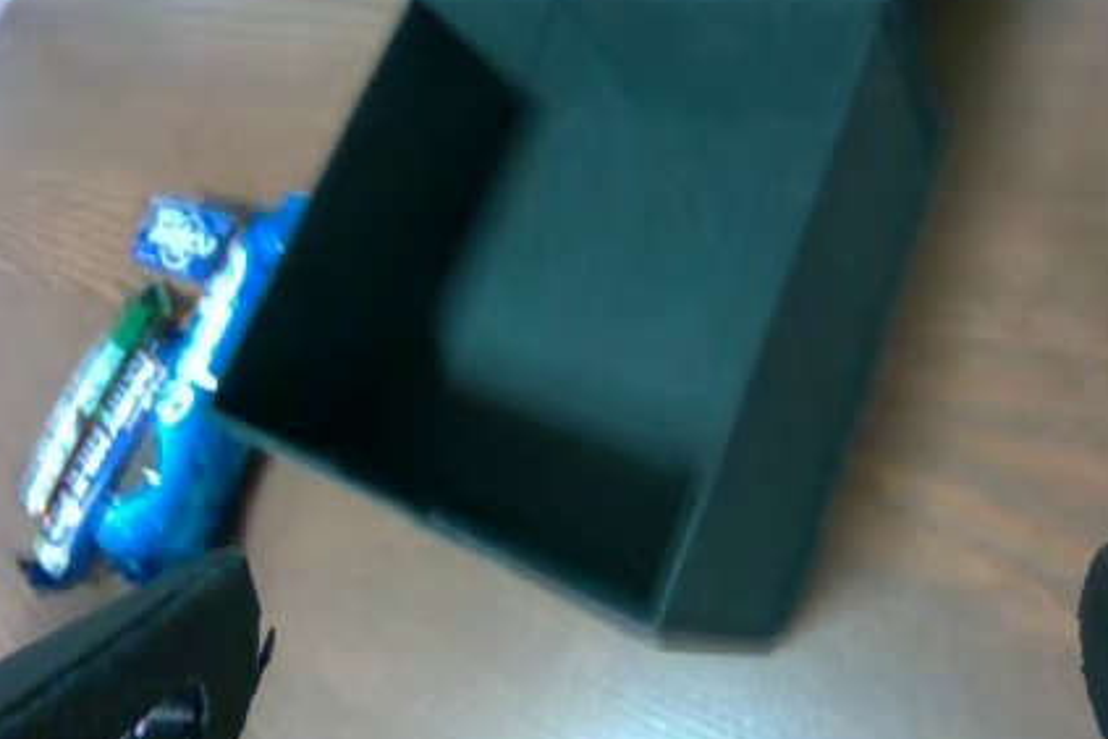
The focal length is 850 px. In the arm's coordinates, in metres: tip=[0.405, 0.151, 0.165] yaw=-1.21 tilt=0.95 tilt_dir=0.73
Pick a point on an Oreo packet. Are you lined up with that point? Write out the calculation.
Oreo packet: pixel (161, 486)
Going straight down, the gripper lands at: (939, 666)
Gap right in the image ≈ -0.300 m
Gap up in the image ≈ 0.071 m
Image right, in the arm's axes = (cos(yaw), sin(yaw)) = (cos(-1.21), sin(-1.21)) = (0.353, -0.936)
Image up, in the arm's axes = (-sin(yaw), cos(yaw)) = (0.936, 0.353)
Move = gap right * image right + gap up * image up = -0.300 * (0.353, -0.936) + 0.071 * (0.936, 0.353) = (-0.039, 0.306) m
Goal = tip + move = (0.405, 0.151) + (-0.039, 0.306) = (0.366, 0.457) m
Distance to move = sqrt((-0.039)^2 + 0.306^2) = 0.308 m
Lined up (within 0.02 m)? 0.308 >= 0.02, so no
